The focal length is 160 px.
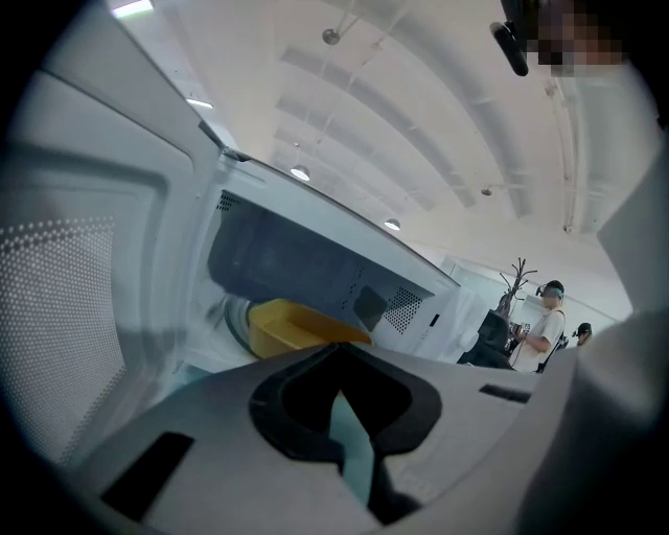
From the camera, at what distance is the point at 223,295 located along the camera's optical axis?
0.241 meters

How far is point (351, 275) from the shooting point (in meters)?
0.446

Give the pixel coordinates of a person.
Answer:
(540,327)

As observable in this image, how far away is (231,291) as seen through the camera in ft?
0.887

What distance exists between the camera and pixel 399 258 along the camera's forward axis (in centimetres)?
16.6

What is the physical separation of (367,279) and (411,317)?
0.165 metres

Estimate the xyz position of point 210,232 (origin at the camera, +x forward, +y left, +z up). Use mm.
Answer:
(119, 113, 31)

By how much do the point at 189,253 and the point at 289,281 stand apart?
302mm

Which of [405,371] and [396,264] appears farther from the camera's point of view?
[396,264]

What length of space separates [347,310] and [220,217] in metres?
0.347

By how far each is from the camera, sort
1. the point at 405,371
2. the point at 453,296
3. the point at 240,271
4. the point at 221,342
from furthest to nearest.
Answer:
the point at 240,271 → the point at 453,296 → the point at 221,342 → the point at 405,371

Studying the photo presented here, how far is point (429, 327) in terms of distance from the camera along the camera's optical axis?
216 millimetres

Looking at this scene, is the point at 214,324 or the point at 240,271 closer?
the point at 214,324

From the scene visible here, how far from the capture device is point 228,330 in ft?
0.613

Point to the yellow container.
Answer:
(290, 327)

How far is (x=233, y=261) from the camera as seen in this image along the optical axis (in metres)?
0.307

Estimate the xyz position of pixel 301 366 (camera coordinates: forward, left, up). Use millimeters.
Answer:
(73, 18, -52)

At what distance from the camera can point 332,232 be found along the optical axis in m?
0.139

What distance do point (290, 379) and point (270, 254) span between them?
0.354 m
